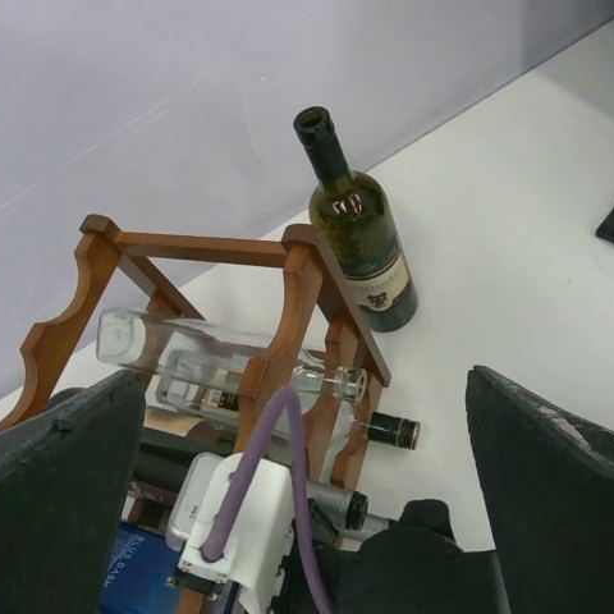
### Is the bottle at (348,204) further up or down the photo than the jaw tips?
up

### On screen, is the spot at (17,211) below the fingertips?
no

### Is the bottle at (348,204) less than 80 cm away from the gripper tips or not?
yes

